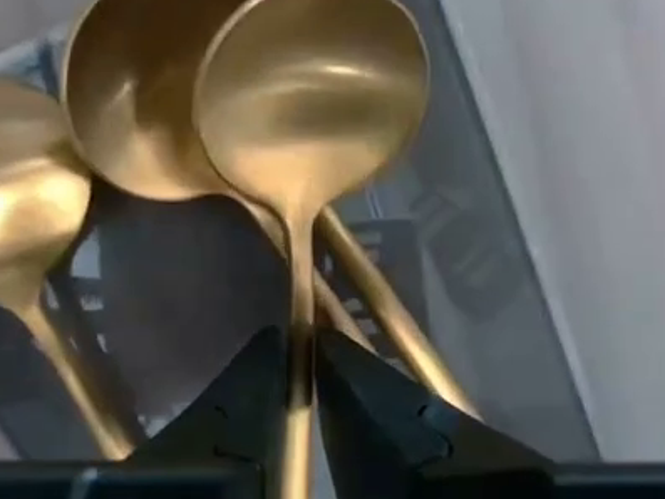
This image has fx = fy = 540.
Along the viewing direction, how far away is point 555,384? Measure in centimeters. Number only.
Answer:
15.1
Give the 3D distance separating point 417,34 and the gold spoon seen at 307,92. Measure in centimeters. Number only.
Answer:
2.2
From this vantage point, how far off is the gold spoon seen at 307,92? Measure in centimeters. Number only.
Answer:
9.9
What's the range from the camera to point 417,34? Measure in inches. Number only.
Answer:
4.0
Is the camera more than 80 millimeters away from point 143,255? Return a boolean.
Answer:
True
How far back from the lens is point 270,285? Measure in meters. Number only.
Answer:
0.120
